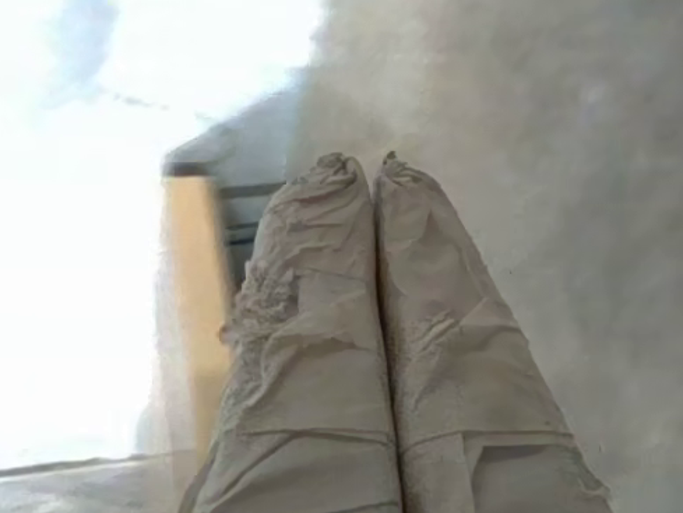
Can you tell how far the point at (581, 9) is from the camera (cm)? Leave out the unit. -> 36.5
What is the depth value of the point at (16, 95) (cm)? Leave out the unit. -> 72.9
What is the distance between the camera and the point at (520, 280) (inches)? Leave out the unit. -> 16.5
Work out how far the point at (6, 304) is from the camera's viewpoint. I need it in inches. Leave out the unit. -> 36.4
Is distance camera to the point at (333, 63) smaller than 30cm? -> no
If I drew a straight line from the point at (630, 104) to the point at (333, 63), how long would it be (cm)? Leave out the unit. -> 38.4
